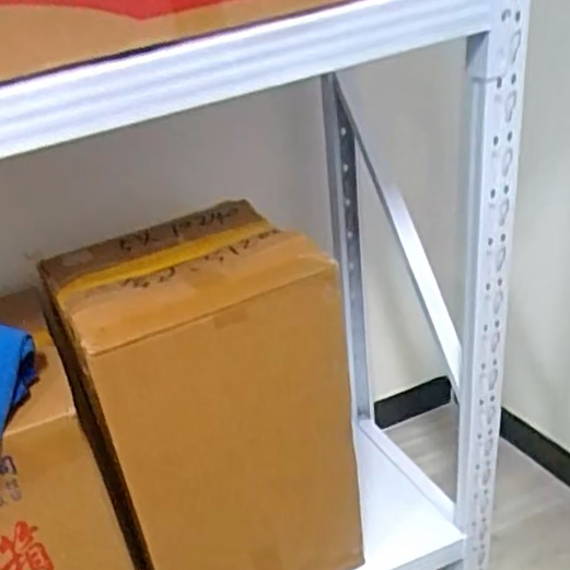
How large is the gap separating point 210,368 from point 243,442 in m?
0.118

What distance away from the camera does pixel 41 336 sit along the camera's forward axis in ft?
2.996

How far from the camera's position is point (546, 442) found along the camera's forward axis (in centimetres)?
145.6

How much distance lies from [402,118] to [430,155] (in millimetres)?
122

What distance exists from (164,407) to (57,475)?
14.9cm

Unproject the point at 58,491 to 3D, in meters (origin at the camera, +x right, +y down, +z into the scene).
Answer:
(-0.265, 0.241, 0.764)

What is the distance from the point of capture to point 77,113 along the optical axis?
0.637 meters

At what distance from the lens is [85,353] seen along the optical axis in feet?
2.360

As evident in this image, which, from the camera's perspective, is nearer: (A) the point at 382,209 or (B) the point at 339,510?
(B) the point at 339,510

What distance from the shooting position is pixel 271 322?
2.599 ft

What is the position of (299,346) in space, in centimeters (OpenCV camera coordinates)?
(1.6, 7.4, 82.1)

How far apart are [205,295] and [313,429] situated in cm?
24.1

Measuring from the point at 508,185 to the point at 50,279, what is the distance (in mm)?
572

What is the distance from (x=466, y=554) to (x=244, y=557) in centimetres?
40.3

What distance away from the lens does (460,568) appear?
1162 millimetres

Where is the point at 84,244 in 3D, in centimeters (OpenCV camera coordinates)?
(-27.9, -5.6, 95.8)

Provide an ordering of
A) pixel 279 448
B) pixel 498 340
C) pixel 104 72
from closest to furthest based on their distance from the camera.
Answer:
pixel 104 72
pixel 279 448
pixel 498 340

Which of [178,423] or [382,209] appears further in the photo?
[382,209]

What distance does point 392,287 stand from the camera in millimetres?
1325

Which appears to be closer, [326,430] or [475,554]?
[326,430]

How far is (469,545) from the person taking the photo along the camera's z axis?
3.618 feet

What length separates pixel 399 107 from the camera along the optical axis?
2.833 feet

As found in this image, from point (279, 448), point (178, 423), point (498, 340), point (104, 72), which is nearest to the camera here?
point (104, 72)
